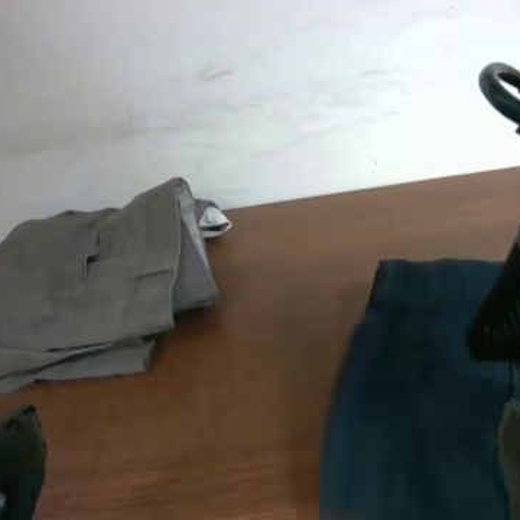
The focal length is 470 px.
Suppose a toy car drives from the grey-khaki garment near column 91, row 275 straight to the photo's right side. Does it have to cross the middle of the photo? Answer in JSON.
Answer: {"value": "yes"}
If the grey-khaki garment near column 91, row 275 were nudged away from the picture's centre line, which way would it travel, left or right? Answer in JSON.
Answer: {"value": "left"}
